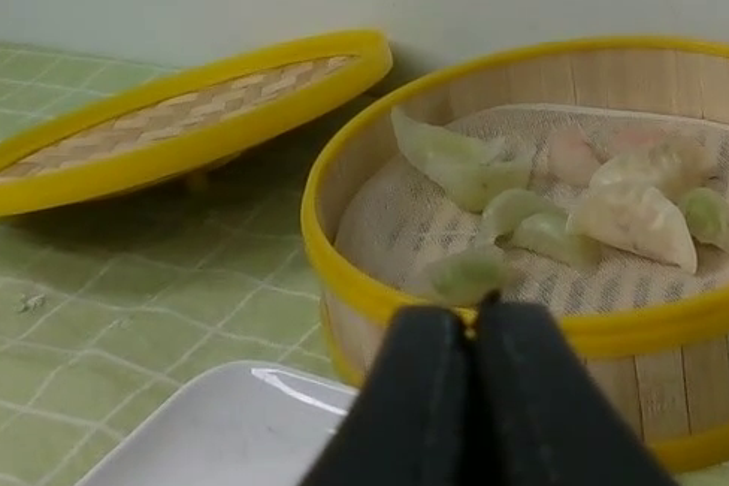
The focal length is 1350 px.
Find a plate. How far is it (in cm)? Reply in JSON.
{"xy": [199, 476], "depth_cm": 55.9}
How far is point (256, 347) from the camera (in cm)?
64.6
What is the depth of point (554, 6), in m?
0.77
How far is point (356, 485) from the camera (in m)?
0.09
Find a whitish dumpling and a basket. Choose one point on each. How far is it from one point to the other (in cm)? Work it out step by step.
Whitish dumpling: at (625, 214), depth ≈ 59.9 cm
Basket: at (725, 353), depth ≈ 50.4 cm
Offset in the image plane ≈ 4.6 cm
Depth offset = 59.9 − 50.4 = 9.5 cm
Total distance = √(offset in the image plane² + depth offset²) = √(4.6² + 9.5²) = 10.6 cm
